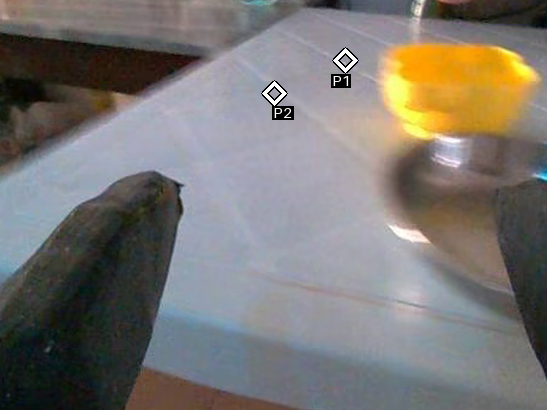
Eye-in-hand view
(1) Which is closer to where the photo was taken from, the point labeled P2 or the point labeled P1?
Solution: the point labeled P2
